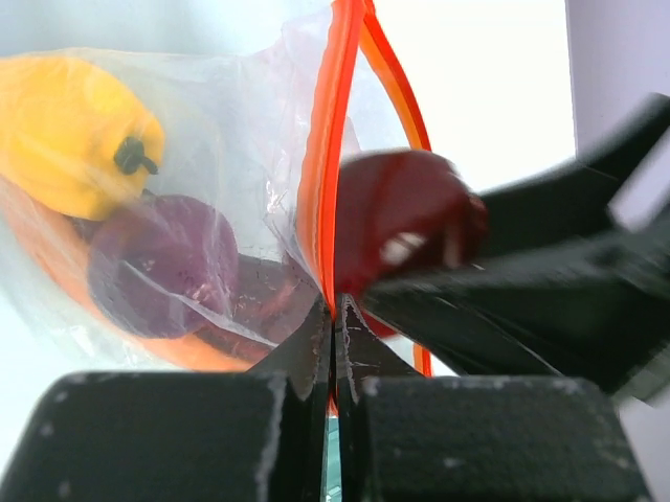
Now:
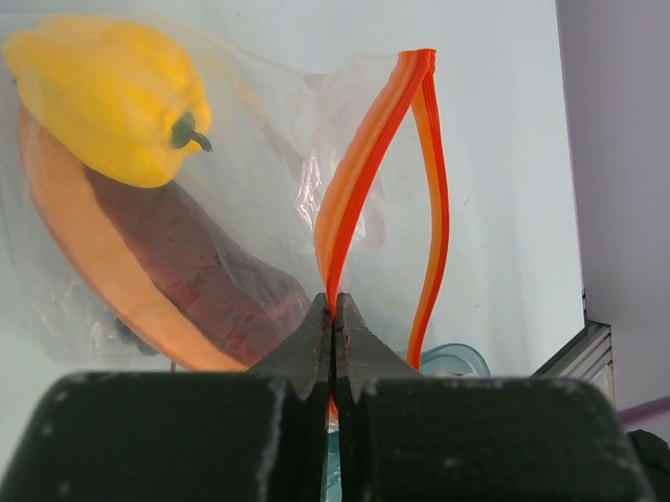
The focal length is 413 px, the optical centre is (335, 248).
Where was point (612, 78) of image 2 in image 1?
[623, 118]
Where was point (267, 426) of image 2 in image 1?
on the gripper
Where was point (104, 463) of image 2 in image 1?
on the gripper
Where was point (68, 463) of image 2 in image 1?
on the gripper
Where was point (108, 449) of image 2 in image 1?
on the gripper
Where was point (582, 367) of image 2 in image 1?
hidden
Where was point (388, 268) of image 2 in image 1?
hidden
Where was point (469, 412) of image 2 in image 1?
on the gripper
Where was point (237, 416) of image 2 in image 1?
on the gripper
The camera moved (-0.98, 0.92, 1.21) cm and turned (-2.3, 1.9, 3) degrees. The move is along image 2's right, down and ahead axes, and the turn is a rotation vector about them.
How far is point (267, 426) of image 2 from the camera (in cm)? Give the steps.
Match in image 1: it moves with the camera, so can't triangulate
Depth: about 3.4 cm
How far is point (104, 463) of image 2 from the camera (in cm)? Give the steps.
Match in image 1: it moves with the camera, so can't triangulate
Depth: about 3.1 cm
